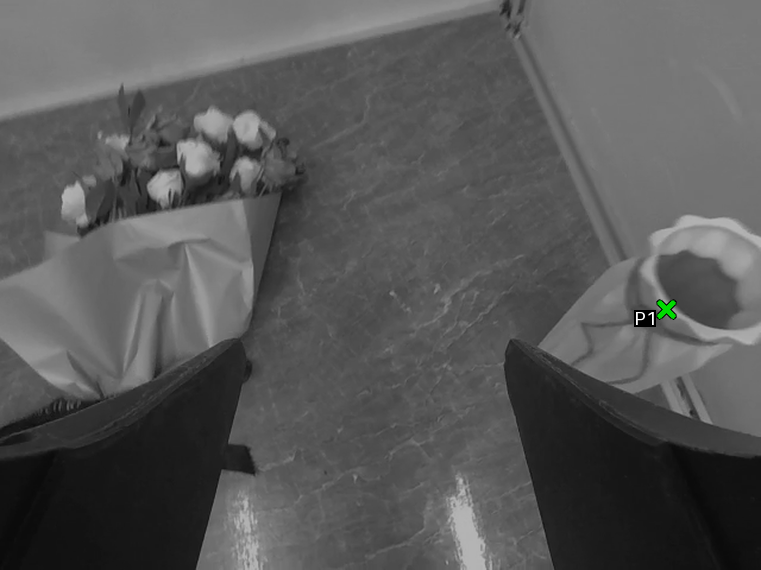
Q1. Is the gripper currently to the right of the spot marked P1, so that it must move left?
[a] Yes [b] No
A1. b

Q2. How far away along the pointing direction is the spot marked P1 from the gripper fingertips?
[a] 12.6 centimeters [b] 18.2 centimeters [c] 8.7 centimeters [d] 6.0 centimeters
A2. d

